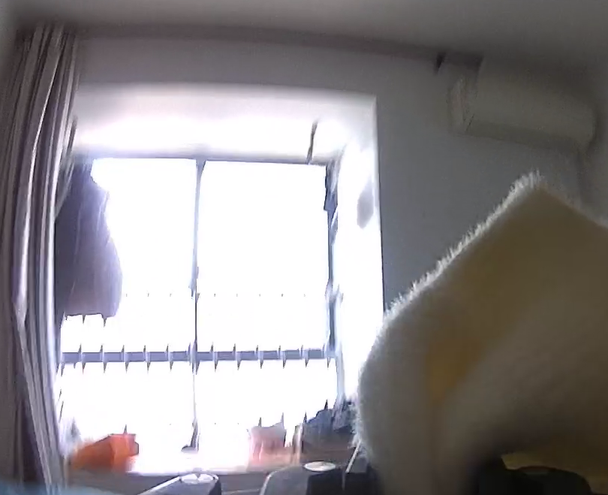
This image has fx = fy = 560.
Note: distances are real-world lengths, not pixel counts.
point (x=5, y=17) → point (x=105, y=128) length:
85 centimetres
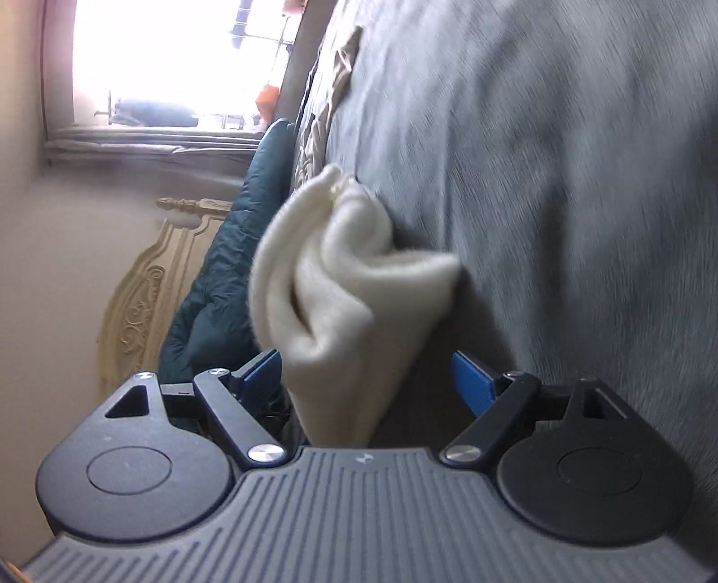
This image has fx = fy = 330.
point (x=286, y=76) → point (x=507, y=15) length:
214 centimetres
